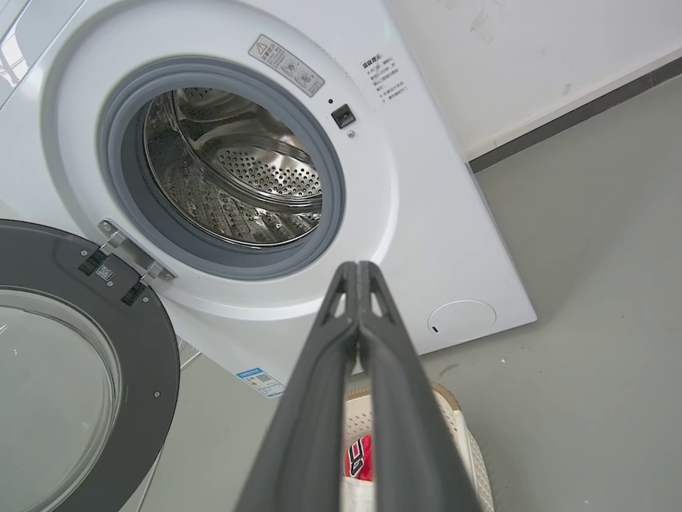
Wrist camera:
Is the spot at pixel column 232, row 473 nearer to the camera than the spot at pixel column 472, row 418, or the other way round?
The spot at pixel column 472, row 418.
Is the spot at pixel column 288, row 348 nearer to the camera than the spot at pixel column 43, row 217, or the other way round?
The spot at pixel column 43, row 217.
Is the spot at pixel column 310, row 297 nearer to the camera than the spot at pixel column 529, row 99, or the other way round?
The spot at pixel column 310, row 297.
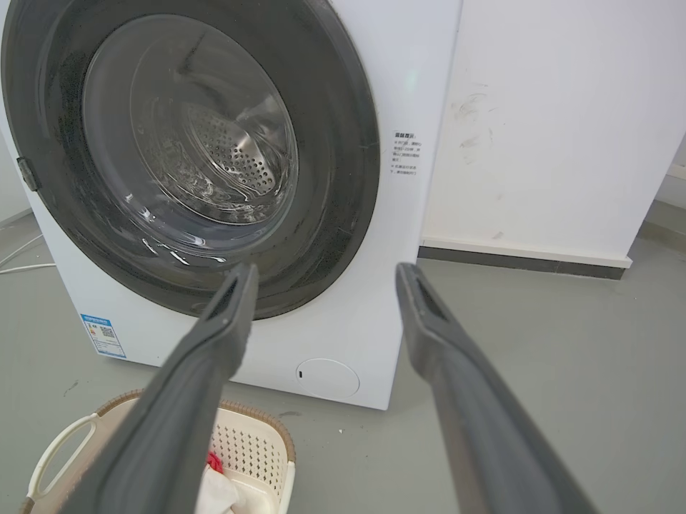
Is the spot at pixel column 236, row 445 nearer to the camera than the spot at pixel column 473, row 160, or the other way round?
The spot at pixel column 236, row 445.
Is the spot at pixel column 572, row 170 nearer to the camera than the spot at pixel column 121, row 233, or the other way round?
The spot at pixel column 121, row 233.
Is the spot at pixel column 30, row 370 nearer to the camera than the spot at pixel column 235, row 34, or the other way round?
The spot at pixel column 235, row 34.
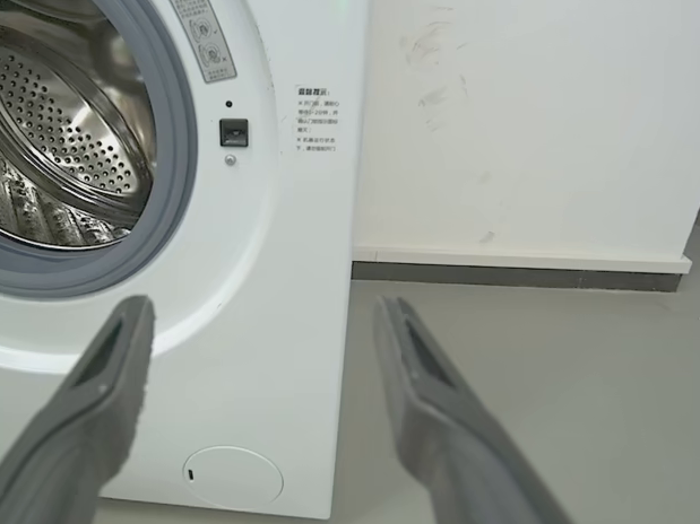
Is the spot at pixel column 319, row 392 nearer to the camera than the spot at pixel column 468, row 131, or the other way round?
The spot at pixel column 319, row 392.
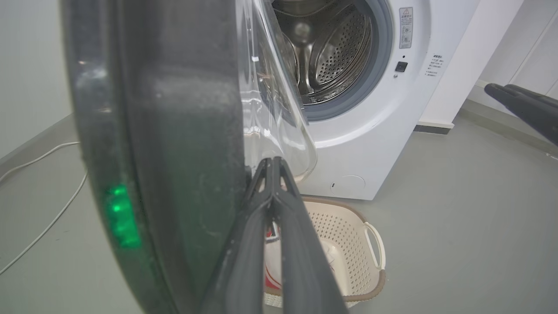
Is the spot at pixel column 302, row 65 nearer to the camera than the spot at pixel column 459, row 296, or the other way round?
The spot at pixel column 459, row 296.
